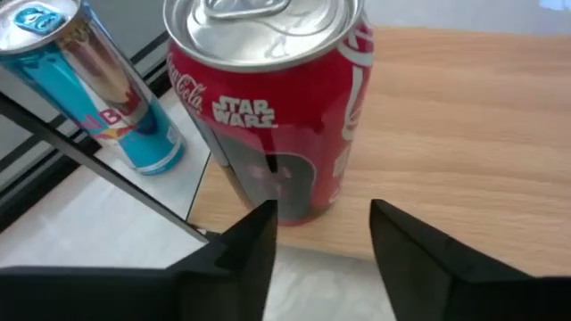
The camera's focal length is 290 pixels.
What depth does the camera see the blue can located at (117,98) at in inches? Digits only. 6.9
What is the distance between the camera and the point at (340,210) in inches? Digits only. 6.8
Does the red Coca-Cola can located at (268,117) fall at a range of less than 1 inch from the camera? Nope
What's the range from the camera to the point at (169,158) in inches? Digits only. 9.3
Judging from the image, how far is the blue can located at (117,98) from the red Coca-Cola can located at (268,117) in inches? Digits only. 5.6
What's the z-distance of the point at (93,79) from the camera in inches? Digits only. 6.3
